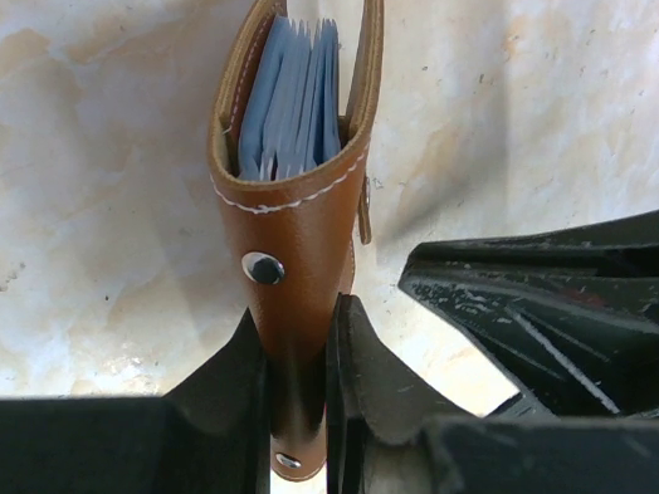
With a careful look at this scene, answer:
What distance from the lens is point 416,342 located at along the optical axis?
0.793 feet

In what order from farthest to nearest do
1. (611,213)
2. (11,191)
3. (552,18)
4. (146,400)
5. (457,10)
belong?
1. (611,213)
2. (552,18)
3. (457,10)
4. (11,191)
5. (146,400)

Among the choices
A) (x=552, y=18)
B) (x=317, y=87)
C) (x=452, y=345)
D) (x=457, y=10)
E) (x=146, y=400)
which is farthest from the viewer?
(x=452, y=345)

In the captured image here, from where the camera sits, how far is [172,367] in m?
0.170

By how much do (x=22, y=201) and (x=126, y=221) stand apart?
2.5cm

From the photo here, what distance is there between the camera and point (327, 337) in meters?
0.105

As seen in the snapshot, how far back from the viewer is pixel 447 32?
0.176 metres

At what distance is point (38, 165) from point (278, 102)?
2.58 inches

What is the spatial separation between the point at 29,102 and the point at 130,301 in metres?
0.060

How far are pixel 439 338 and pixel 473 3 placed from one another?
142mm

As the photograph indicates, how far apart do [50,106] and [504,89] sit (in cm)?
15.6

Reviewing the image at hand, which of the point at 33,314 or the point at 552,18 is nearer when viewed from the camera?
the point at 33,314

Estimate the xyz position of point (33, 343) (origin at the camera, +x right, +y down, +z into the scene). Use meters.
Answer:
(-0.078, 0.025, 0.140)

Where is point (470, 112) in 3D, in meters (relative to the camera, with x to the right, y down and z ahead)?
(0.051, -0.049, 0.198)

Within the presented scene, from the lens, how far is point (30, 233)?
0.128m

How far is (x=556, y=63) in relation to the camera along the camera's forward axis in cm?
21.4

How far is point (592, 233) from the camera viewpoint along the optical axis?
0.566ft

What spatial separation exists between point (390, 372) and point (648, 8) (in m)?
0.226

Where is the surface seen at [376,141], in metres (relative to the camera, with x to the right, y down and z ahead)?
(0.015, -0.035, 0.178)

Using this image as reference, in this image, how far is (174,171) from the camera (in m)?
0.142

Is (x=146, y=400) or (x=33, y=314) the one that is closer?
(x=146, y=400)

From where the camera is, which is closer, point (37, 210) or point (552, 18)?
point (37, 210)

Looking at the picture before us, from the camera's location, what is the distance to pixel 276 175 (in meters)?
0.085
